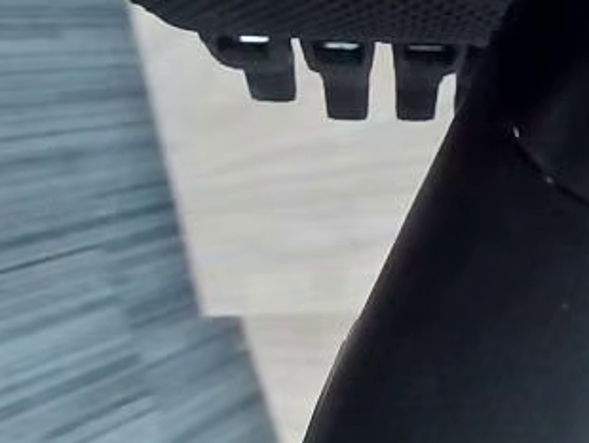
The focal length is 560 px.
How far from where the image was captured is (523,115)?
5.2 centimetres

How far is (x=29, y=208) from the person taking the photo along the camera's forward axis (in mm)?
639

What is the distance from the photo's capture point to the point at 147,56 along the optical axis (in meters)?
0.713

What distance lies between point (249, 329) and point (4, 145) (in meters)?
0.317

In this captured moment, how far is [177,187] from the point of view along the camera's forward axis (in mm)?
717

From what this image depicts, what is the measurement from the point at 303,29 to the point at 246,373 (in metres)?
0.681

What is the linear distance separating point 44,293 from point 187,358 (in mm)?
158

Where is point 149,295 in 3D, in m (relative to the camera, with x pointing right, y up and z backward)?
(-0.153, -0.081, -0.684)

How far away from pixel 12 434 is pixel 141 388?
11.4 cm

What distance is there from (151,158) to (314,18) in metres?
0.647

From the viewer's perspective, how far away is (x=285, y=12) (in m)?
0.077

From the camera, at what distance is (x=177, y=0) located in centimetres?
7.7

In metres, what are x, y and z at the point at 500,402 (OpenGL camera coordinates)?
(0.021, -0.019, -0.057)

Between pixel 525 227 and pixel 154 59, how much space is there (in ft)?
2.293

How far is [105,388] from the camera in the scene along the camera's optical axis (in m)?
0.652

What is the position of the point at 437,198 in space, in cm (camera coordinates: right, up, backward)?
(1.5, 0.2, -6.0)

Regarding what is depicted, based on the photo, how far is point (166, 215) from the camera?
70.2cm

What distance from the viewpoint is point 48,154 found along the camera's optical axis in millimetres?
652

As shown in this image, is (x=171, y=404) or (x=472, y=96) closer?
(x=472, y=96)

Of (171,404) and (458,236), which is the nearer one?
(458,236)
